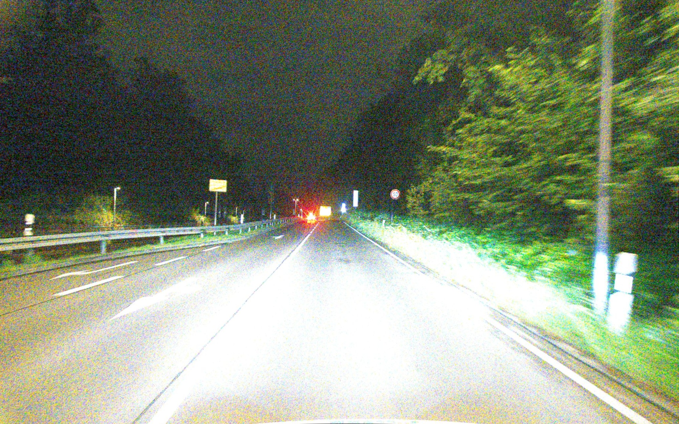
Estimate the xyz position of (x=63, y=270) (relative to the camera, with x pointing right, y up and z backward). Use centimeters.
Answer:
(-762, -160, -1548)

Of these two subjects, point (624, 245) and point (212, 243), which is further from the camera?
point (212, 243)

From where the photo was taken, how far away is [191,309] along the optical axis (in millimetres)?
8919

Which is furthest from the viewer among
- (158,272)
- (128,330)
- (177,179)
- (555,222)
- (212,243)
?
(177,179)

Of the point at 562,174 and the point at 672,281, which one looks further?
the point at 562,174

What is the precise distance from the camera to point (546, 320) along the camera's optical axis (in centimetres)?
754

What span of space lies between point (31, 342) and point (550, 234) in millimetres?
10282

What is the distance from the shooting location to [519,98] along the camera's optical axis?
1473cm

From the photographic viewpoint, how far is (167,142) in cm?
6560

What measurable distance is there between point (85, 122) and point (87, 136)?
174cm

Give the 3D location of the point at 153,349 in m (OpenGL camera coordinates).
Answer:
(-2.13, -1.49, -6.35)

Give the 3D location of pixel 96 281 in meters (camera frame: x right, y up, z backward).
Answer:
(-5.53, -1.55, -12.72)

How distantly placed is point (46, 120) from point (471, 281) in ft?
183

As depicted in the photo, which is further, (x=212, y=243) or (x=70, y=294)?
(x=212, y=243)

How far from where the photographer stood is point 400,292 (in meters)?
11.0

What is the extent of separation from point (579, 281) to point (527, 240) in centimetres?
316

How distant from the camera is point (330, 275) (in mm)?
13744

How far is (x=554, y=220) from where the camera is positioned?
11864mm

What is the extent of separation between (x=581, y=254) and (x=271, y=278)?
6.78 metres

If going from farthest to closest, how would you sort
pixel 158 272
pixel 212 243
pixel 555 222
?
1. pixel 212 243
2. pixel 158 272
3. pixel 555 222

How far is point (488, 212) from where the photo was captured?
1560 cm

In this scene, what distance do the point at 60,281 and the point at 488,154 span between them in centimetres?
1116

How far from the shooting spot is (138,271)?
49.5 ft
